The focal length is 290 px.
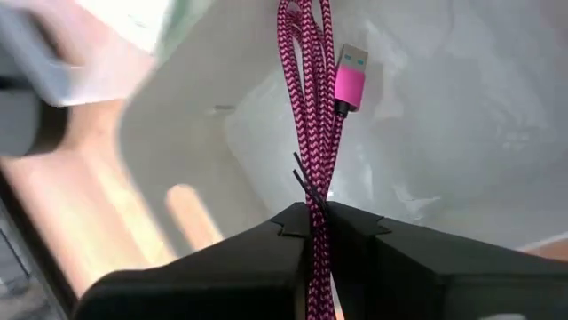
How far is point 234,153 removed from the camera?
0.209 m

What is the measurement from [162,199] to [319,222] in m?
0.093

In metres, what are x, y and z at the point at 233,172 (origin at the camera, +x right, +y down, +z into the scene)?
(-0.036, 0.006, 0.200)

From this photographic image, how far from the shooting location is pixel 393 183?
6.64 inches

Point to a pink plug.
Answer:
(350, 76)

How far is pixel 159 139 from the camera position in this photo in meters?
0.167

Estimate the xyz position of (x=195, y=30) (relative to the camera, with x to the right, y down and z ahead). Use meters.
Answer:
(-0.046, -0.066, 0.144)

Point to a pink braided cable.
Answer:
[310,106]

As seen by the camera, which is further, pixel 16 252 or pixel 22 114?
pixel 16 252

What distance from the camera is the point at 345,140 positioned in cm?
17.6

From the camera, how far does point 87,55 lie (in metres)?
0.261

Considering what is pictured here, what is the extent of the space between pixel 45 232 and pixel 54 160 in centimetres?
11.0

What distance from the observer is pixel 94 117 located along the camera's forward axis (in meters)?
0.274

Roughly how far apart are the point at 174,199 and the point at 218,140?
0.082 m

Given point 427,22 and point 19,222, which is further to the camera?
point 19,222

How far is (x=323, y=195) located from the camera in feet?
0.321

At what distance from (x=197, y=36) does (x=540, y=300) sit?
0.519 ft

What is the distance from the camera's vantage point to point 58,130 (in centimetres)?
28.9

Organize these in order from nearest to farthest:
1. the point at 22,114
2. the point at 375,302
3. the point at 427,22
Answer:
1. the point at 375,302
2. the point at 427,22
3. the point at 22,114
